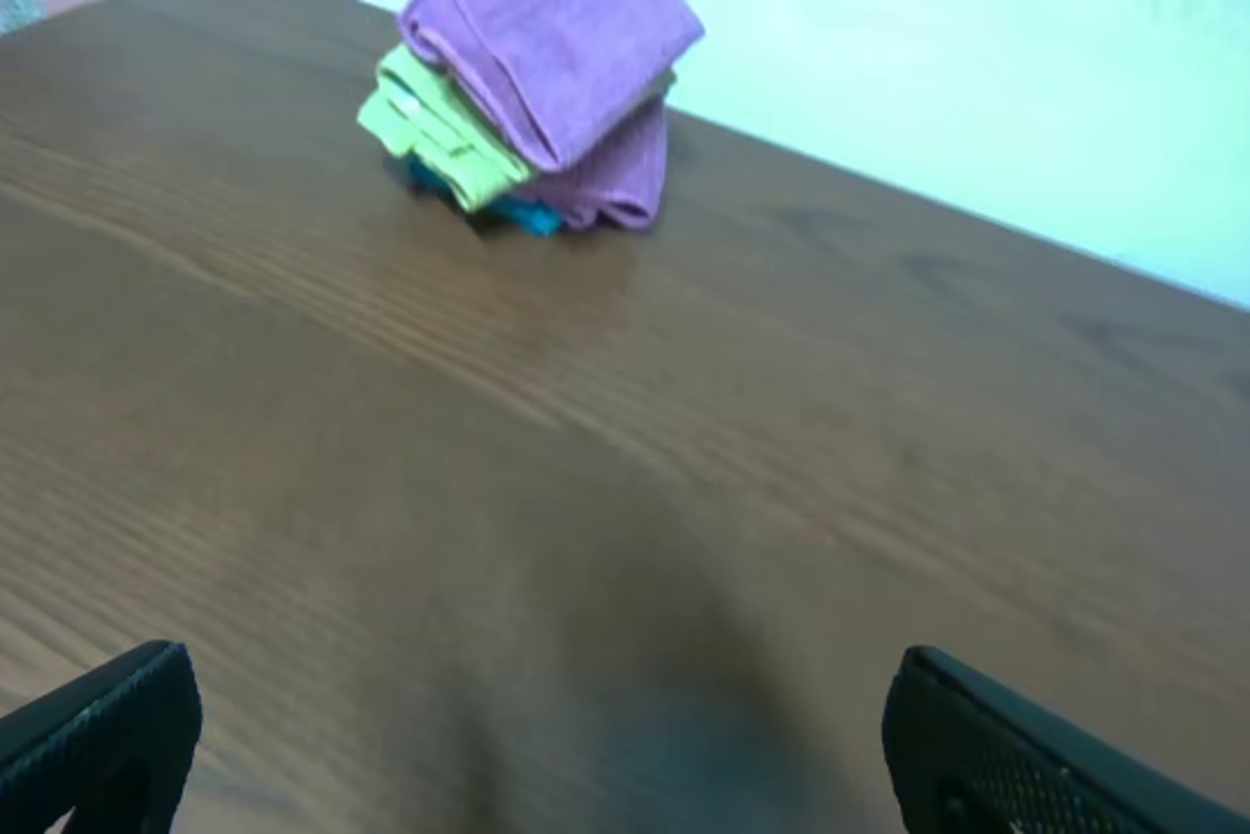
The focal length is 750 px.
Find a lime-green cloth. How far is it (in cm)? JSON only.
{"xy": [427, 128], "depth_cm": 38.3}
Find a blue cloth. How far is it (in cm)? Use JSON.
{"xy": [531, 216], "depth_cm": 42.9}
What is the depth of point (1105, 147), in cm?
50.3
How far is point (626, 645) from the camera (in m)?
0.274
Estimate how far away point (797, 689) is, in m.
0.273
